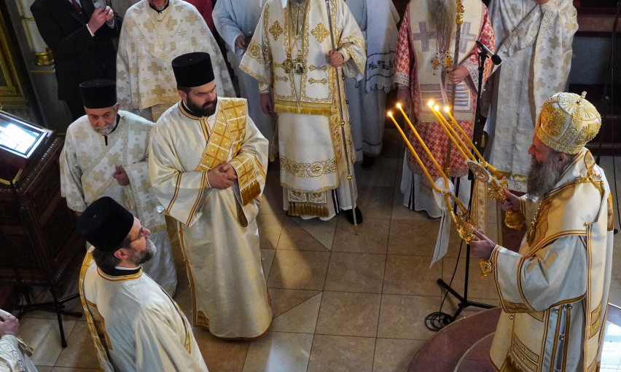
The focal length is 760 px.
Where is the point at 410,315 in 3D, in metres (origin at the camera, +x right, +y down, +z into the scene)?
(0.75, 0.97, 5.63)

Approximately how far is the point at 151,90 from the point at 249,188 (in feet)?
6.11

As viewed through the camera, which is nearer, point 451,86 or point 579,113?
point 579,113

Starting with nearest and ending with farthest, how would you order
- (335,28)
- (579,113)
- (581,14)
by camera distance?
(579,113)
(335,28)
(581,14)

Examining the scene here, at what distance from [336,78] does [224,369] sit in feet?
8.05

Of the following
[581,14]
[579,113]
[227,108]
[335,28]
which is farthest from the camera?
[581,14]

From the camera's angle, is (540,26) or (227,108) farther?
(540,26)

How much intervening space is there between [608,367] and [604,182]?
170cm

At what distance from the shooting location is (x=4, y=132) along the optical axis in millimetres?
5801

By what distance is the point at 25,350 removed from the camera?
3.92 meters

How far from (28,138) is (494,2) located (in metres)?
3.94

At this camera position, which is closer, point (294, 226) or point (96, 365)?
point (96, 365)

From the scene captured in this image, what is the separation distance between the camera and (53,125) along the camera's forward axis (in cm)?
796

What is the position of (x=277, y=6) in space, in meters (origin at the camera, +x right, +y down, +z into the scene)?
(-0.26, -1.40, 6.03)

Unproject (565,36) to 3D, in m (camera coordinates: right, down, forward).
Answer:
(2.10, -1.23, 6.32)

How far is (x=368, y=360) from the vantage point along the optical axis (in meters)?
5.25

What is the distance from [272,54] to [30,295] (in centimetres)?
278

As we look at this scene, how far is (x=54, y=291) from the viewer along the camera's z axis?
18.9 feet

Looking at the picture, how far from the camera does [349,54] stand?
6.05 m

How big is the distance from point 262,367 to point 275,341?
10.8 inches

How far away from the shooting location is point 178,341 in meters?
3.61

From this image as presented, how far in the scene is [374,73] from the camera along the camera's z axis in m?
7.07

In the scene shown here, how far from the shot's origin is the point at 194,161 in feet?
15.9
